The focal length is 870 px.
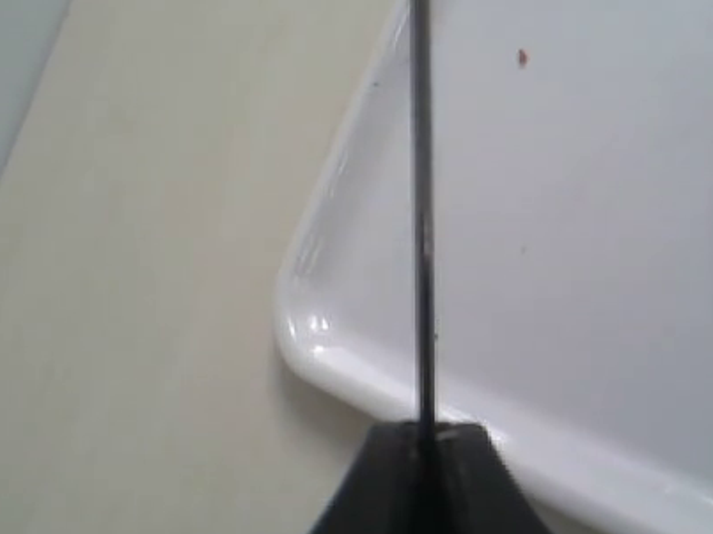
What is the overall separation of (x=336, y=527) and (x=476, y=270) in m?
0.166

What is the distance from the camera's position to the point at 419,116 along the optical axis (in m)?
0.273

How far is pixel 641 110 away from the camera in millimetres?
233

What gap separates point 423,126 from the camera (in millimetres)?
270

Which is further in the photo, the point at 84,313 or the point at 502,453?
the point at 84,313

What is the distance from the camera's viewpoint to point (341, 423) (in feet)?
0.856

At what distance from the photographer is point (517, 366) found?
23.2 cm

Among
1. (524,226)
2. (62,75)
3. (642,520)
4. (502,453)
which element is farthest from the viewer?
(62,75)

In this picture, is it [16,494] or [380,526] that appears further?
[16,494]

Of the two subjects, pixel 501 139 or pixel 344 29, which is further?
pixel 344 29

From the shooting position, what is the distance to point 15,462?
1.146ft

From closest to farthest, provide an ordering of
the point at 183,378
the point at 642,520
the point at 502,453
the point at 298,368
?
the point at 642,520 < the point at 502,453 < the point at 298,368 < the point at 183,378

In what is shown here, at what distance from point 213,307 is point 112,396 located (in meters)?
0.053

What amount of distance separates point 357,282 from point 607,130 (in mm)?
89

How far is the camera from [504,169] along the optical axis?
9.99 inches

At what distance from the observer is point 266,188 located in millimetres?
312

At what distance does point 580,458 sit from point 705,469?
30 mm

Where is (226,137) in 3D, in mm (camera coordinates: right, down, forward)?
(-49, -49, 335)

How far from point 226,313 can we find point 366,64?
98mm

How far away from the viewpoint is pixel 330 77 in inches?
12.25

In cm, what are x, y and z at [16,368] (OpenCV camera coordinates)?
(-13.7, 4.1, 36.8)

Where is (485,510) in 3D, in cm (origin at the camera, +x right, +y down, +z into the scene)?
(1.3, 2.5, 9.0)

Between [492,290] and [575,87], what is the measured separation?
6.3 cm
